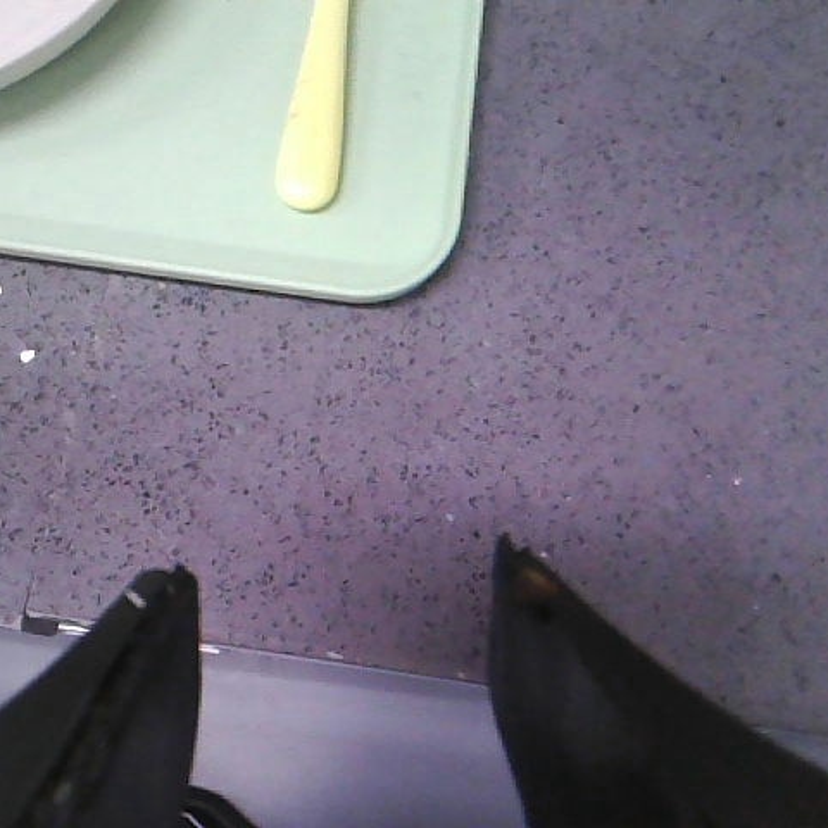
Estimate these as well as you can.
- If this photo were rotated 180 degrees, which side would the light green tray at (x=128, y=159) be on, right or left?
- right
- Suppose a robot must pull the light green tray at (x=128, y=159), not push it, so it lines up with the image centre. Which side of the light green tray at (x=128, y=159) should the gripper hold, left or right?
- right
